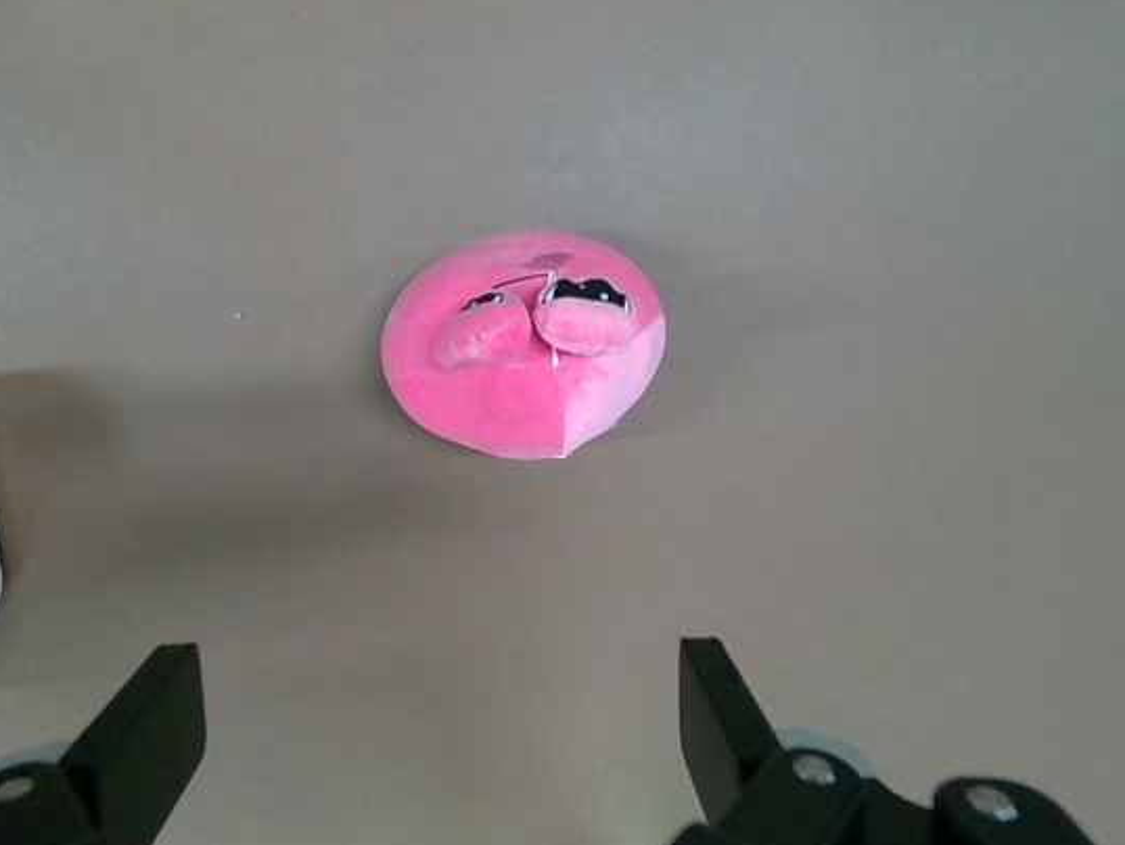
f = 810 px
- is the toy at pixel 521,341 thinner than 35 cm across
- yes
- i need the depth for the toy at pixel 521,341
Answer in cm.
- 43.3 cm
